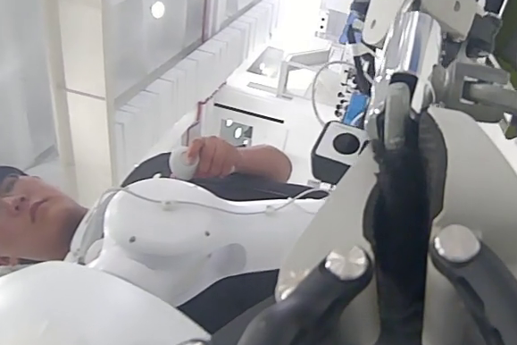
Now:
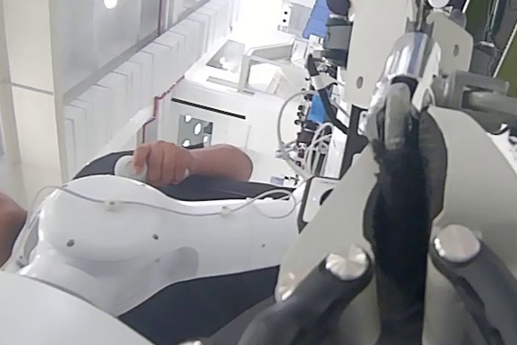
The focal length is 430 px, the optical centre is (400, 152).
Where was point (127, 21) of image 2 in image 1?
[173, 30]
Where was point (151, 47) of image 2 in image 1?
[195, 54]
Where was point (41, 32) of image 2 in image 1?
[94, 41]
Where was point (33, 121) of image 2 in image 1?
[86, 124]
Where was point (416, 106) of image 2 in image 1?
moved
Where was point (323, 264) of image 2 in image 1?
on the gripper
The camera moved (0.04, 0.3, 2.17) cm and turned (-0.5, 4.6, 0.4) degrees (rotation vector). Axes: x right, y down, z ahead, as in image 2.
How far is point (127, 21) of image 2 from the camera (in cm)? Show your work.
Same point in image 1: (173, 30)
Lens distortion: too large to triangulate
Estimated depth: about 579.6 cm
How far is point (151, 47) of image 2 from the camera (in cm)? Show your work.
Same point in image 1: (195, 54)
Lens distortion: too large to triangulate
Estimated depth: about 606.1 cm
